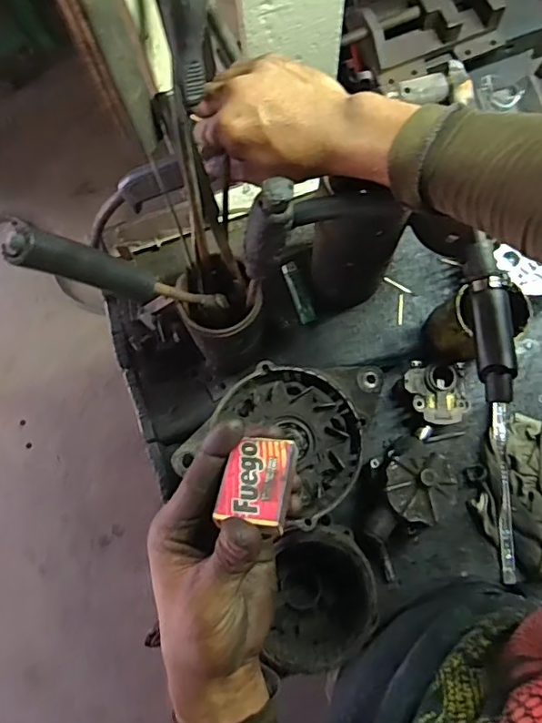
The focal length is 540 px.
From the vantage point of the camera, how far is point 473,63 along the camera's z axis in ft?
3.075

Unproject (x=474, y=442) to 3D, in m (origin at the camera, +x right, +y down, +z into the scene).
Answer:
(0.241, 0.096, 0.642)

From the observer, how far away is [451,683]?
1.126 ft

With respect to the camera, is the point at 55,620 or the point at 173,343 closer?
the point at 173,343

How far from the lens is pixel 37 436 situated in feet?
5.094

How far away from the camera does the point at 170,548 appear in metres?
0.320

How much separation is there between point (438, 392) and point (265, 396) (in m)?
0.265

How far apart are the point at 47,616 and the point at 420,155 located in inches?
59.78

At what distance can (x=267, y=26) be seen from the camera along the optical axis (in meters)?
0.642

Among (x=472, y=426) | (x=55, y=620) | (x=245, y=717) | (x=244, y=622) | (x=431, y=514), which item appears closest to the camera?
(x=244, y=622)

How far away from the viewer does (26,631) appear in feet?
4.653

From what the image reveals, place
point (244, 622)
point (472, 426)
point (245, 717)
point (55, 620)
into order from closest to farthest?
point (244, 622) → point (245, 717) → point (472, 426) → point (55, 620)

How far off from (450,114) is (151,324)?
1.410ft

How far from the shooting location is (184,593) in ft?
0.985

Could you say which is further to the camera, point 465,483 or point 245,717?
point 465,483

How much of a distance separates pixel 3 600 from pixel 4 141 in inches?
56.56

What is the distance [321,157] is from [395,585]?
1.574ft

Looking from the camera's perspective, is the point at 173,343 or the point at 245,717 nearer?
the point at 245,717

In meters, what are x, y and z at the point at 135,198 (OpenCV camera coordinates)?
(-0.128, -0.153, 0.508)

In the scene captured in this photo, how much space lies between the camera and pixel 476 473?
24.79 inches

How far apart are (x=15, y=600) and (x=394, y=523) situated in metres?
1.248

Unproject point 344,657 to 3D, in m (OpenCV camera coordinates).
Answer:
(0.069, 0.277, 0.506)

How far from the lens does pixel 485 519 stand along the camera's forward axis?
0.619 m
